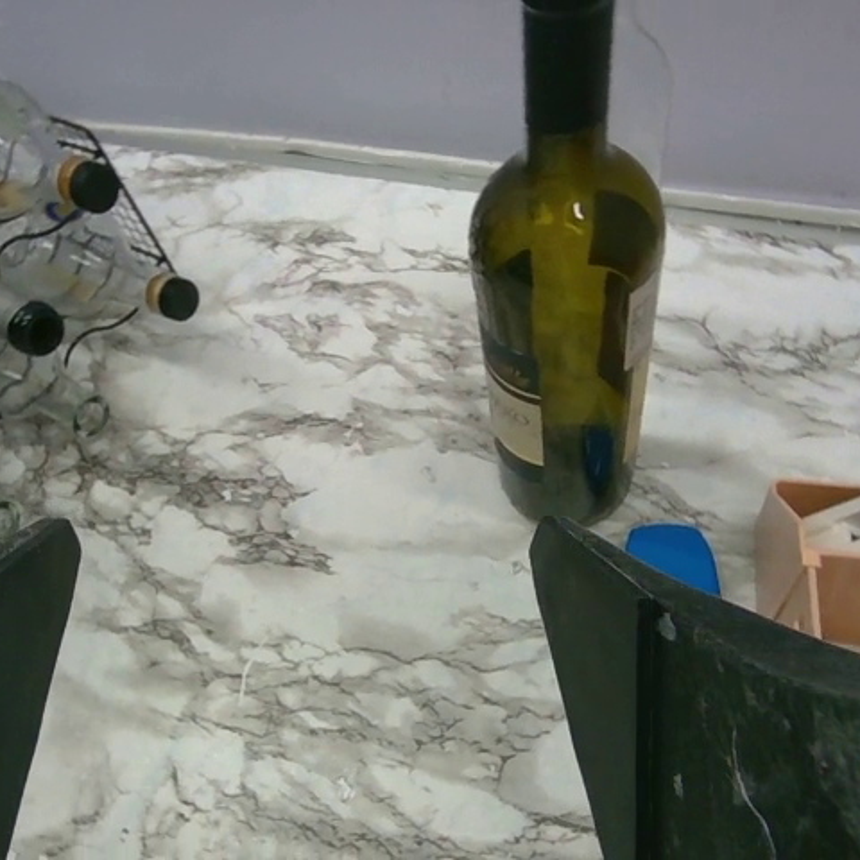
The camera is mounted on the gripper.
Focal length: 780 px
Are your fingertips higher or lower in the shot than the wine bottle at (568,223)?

The fingertips are lower in the shot.

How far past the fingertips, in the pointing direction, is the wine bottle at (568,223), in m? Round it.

Roughly 0.15 m ahead of the tips.

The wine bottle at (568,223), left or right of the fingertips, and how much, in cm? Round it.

Just about 9 cm to the right.

